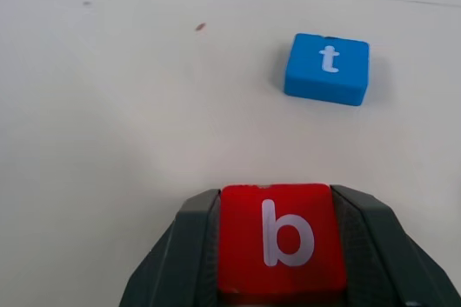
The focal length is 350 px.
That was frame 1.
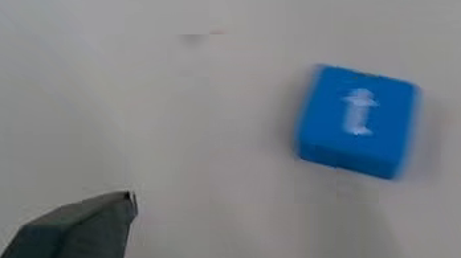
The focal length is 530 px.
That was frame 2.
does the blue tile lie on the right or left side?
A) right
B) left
A) right

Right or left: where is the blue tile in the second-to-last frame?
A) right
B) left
A) right

